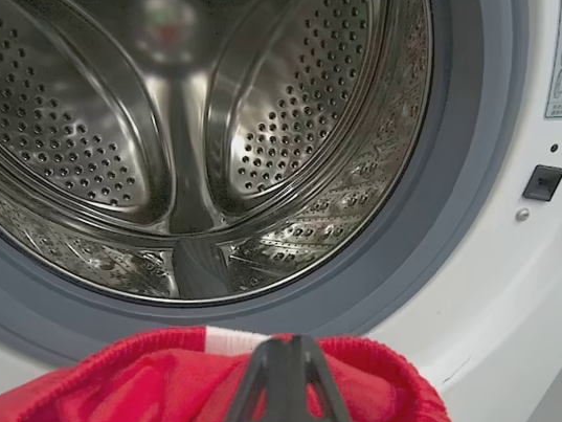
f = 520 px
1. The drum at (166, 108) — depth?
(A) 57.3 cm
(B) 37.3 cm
A
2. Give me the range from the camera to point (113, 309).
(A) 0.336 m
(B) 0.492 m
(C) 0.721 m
A
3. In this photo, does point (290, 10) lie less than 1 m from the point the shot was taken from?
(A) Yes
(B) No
A
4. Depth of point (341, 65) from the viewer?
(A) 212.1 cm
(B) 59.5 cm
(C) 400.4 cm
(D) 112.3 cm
B
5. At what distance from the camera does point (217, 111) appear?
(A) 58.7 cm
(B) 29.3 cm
A
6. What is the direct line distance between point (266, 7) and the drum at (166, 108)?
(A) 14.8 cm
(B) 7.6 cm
A
